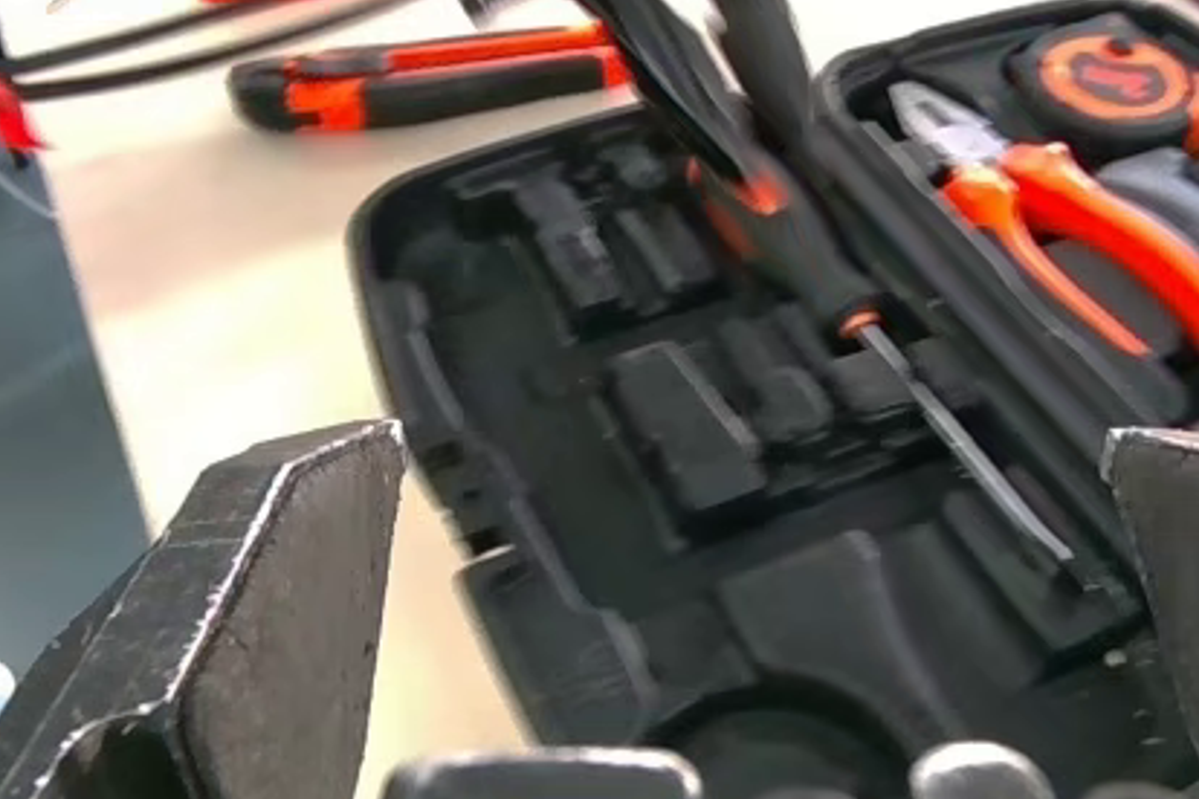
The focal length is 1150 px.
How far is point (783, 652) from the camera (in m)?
0.22
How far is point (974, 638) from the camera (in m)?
0.24
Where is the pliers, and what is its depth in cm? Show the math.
Position in the image: (421, 82)
Edges: (425, 42), (434, 120)
Size in pixels = sqrt((434 - 425)^2 + (120 - 42)^2) = 79 px
Actual size ≈ 2.6 cm
Distance from the camera = focal length * actual size / size in pixels = 1150 * 2.6 / 79 = 37.8 cm
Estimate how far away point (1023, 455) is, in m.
0.26
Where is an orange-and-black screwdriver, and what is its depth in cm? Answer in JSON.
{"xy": [768, 221], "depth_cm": 30.1}
